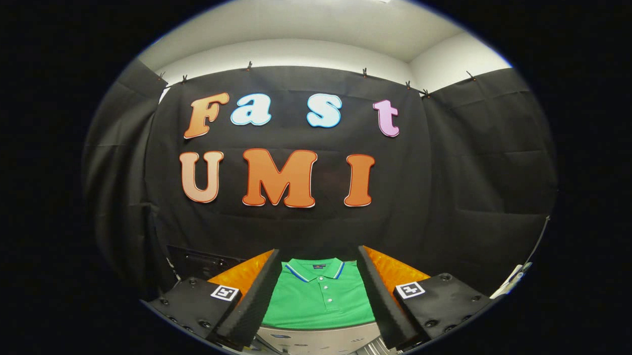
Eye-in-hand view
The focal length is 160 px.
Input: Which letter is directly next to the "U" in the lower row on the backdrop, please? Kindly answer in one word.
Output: M
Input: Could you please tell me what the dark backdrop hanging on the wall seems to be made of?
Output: It seems to be made of fabric.
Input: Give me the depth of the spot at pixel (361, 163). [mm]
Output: 858 millimeters
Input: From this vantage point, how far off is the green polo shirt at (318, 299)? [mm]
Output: 273 millimeters
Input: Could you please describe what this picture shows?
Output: A wide-angle view shows a gripper's two fingers in front of a green polo shirt, with colourful letters reading "Fast UMI" on a black backdrop behind it.
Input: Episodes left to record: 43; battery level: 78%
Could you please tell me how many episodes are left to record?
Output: There are 43 episodes left to record.
